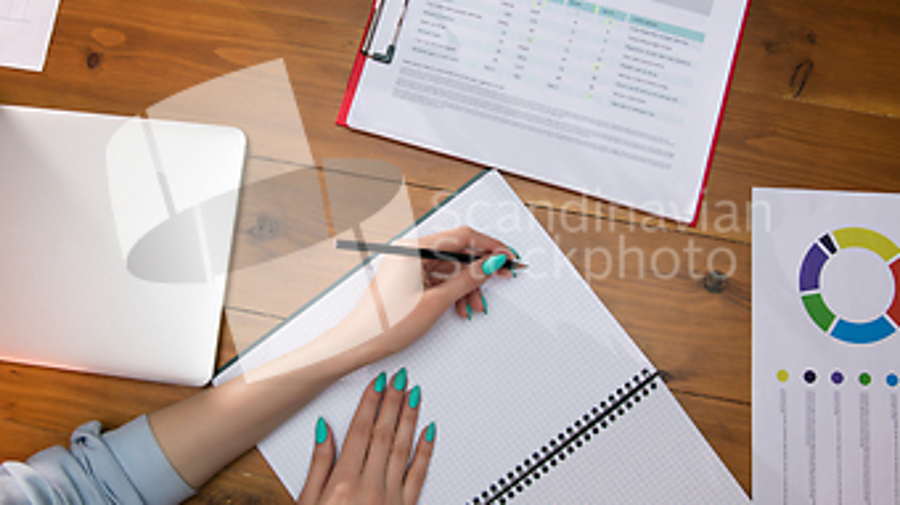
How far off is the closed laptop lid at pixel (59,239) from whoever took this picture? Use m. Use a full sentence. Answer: The z-distance from the camera to the closed laptop lid at pixel (59,239) is 0.752 m.
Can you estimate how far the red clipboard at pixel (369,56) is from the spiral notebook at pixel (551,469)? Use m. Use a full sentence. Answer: Taking depth into account, the spiral notebook at pixel (551,469) and the red clipboard at pixel (369,56) are 0.389 m apart.
